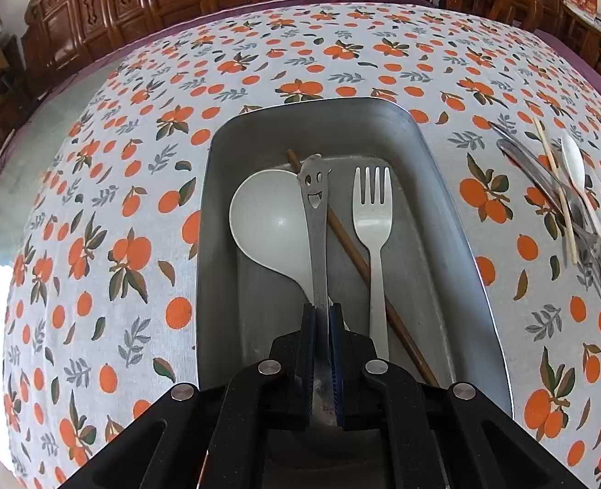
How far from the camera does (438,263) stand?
0.152m

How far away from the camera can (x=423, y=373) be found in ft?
0.437

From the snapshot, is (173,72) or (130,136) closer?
(130,136)

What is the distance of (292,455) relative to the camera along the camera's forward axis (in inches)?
4.82

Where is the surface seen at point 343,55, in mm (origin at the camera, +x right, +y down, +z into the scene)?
(48, -233, 289)

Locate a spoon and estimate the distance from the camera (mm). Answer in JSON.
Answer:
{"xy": [315, 206], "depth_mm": 163}

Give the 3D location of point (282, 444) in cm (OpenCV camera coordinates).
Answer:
(-1.2, 10.9, 12.5)

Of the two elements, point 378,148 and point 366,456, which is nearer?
point 366,456

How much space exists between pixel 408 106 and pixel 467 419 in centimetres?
26.1

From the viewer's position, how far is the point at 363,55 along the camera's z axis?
0.286 metres

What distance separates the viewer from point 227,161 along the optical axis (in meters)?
0.167

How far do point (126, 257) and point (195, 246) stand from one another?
0.065 meters

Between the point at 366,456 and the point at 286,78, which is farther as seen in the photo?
the point at 286,78

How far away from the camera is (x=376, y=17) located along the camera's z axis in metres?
0.361

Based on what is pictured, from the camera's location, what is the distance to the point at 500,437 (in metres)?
0.043

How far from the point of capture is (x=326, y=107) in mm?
166

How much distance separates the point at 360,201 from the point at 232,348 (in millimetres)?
113
